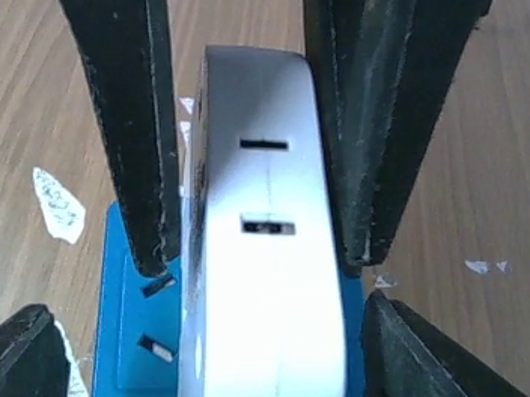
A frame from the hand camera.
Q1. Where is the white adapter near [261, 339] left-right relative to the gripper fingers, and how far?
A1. 0.2 inches to the right.

